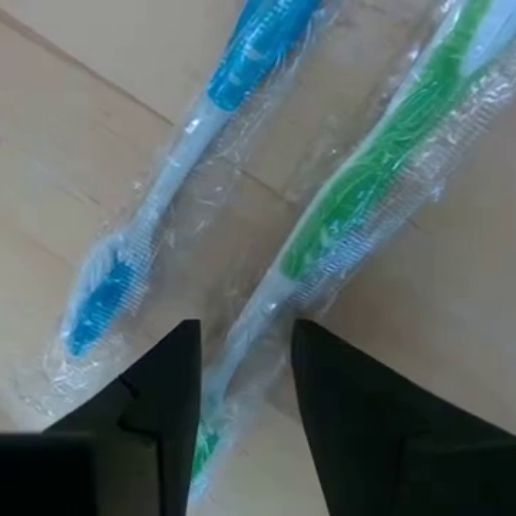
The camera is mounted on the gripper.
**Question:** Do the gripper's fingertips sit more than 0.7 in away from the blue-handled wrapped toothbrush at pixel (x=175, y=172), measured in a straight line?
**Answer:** yes

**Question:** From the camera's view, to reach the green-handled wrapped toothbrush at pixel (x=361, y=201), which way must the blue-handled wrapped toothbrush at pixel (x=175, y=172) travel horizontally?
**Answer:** right

